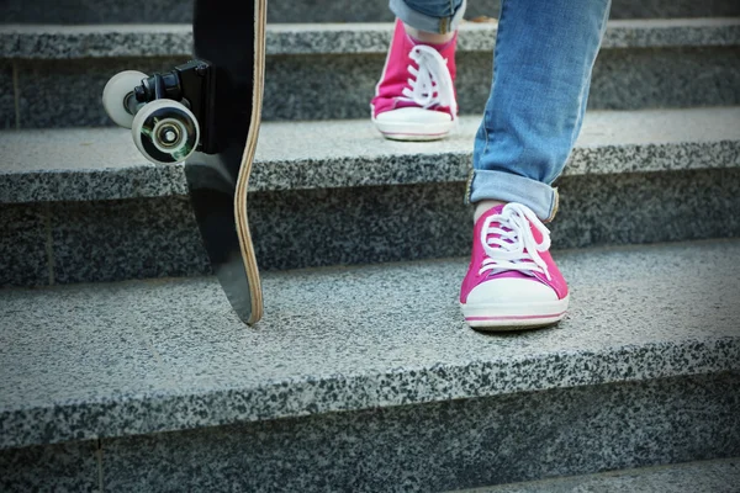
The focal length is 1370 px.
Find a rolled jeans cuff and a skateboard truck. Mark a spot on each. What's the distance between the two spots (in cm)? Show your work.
Rolled jeans cuff: pixel (513, 191), depth ≈ 129.2 cm
Skateboard truck: pixel (164, 110), depth ≈ 121.8 cm
Gap across the image ≈ 32.6 cm
Depth gap = 129.2 - 121.8 = 7.4 cm
Distance = √(gap across the image² + depth gap²) = √(32.6² + 7.4²) = 33.4 cm
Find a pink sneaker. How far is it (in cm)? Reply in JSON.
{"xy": [512, 272], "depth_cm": 127.1}
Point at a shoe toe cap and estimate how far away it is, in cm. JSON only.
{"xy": [512, 291], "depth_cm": 125.1}
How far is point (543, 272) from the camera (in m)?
1.28
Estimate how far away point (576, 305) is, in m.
1.35
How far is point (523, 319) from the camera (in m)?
1.25
